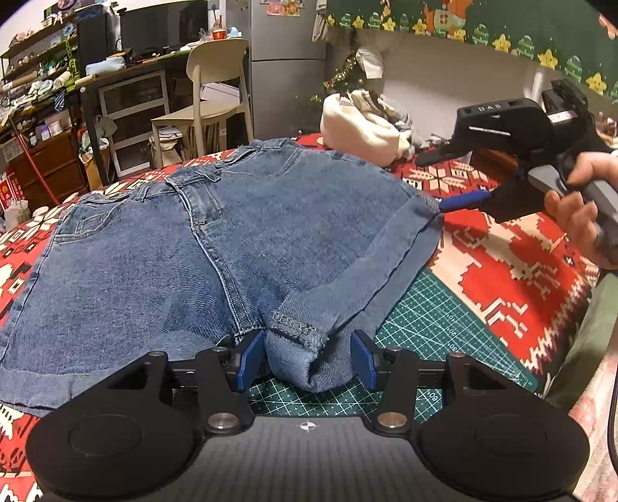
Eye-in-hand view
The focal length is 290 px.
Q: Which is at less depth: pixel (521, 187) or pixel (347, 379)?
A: pixel (347, 379)
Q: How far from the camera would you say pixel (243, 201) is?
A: approx. 30.7 cm
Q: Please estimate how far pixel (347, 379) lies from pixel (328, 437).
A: approx. 10.6 cm
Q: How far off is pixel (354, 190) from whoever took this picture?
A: approx. 31.7 cm
